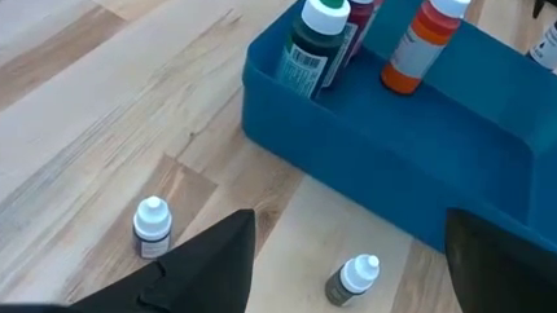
[request] For this image, determine the depth of the spot at pixel [438, 129]. Answer in millimeters. Use a full sentence.
[reply] The camera sees the spot at pixel [438, 129] at a depth of 360 mm.
[request] What's the depth to the spot at pixel [240, 0] in millimeters? Use a full sentence.
[reply] The spot at pixel [240, 0] is at a depth of 391 mm.
[request] Roughly how much farther back than the spot at pixel [513, 254] is the spot at pixel [17, 51] in millimeters? Use a full sentence.
[reply] Along the optical axis, the spot at pixel [17, 51] is offset behind the spot at pixel [513, 254] by 220 mm.
[request] What's the depth to the spot at pixel [271, 219] in millimeters? Use a full sentence.
[reply] The spot at pixel [271, 219] appears at a camera distance of 268 mm.
[request] Looking at this photo, is the spot at pixel [109, 157] farther from the camera than the spot at pixel [399, 114]? Reply YES or NO.
[reply] NO.
[request] For the log: distance between the spot at pixel [109, 157] and the spot at pixel [513, 254] in millimeters? Use a full sentence.
[reply] The spot at pixel [109, 157] and the spot at pixel [513, 254] sit about 241 mm from each other.
